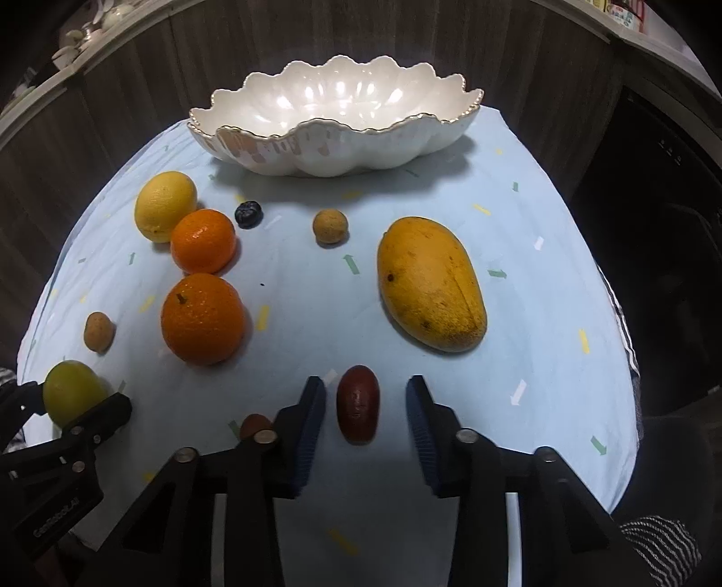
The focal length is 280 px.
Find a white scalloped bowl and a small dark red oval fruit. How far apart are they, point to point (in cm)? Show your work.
White scalloped bowl: at (347, 96), depth ≈ 28.2 cm
Small dark red oval fruit: at (357, 396), depth ≈ 11.0 cm
Difference across the image ≈ 31.2 cm
Depth difference = 28.2 − 11.0 = 17.2 cm
Total distance = √(difference across the image² + depth difference²) = √(31.2² + 17.2²) = 35.6 cm
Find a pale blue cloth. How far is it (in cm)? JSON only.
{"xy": [369, 496], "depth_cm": 10.0}
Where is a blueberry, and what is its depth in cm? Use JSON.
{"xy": [249, 212], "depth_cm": 17.7}
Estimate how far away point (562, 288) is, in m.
0.150
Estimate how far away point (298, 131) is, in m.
0.132
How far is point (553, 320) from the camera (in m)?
0.139
